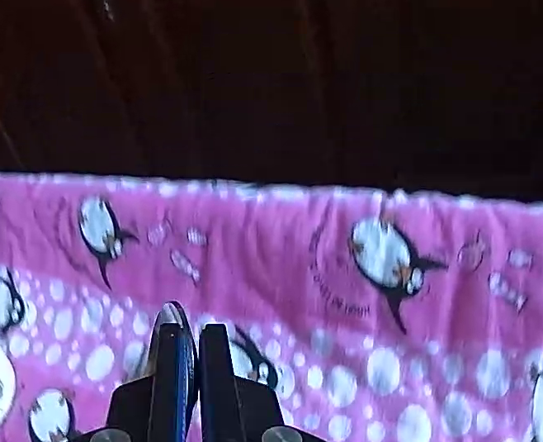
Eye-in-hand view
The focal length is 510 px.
Operator: Estimate depth: point column 455, row 187. Measure in centimetres. Tell me briefly.
Robot: That's 96.6 cm.
Operator: what is distance of point column 474, row 35 to the camera
Measure in centimetres. Tell me briefly.
Robot: It's roughly 74.8 cm from the lens.
Operator: Work out how far point column 365, row 158 is from the camera's viewpoint. Measure in centimetres. Tell me briefly.
Robot: Approximately 96.4 cm.
Operator: Find the distance between point column 413, row 115 and the camera. Measure in centimetres. Tell me briefly.
Robot: The camera is 87.6 cm from point column 413, row 115.
